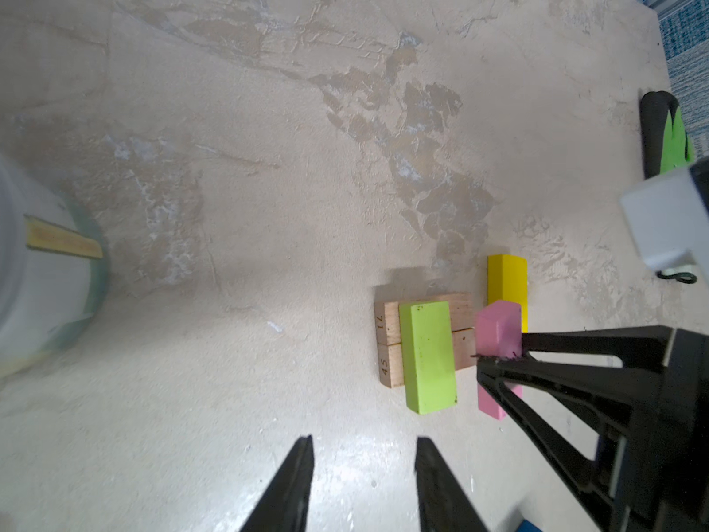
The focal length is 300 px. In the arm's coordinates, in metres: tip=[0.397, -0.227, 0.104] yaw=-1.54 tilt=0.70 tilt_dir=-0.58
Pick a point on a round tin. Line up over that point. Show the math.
Round tin: at (17, 277)
Where the gripper would land: (296, 363)
Offset right in the image: about -0.090 m
Offset up in the image: about 0.045 m
Image right, in the arm's axes = (cos(yaw), sin(yaw)) = (cos(-1.54), sin(-1.54)) = (0.031, -1.000)
Image up, in the arm's axes = (-sin(yaw), cos(yaw)) = (1.000, 0.031)
Move = offset right * image right + offset up * image up = -0.090 * (0.031, -1.000) + 0.045 * (1.000, 0.031) = (0.042, 0.091) m
Target = tip + move = (0.397, -0.227) + (0.042, 0.091) = (0.439, -0.136) m
Length of the move = sqrt(0.042^2 + 0.091^2) = 0.100 m
Lined up to begin with (within 0.02 m)? 0.100 >= 0.02, so no
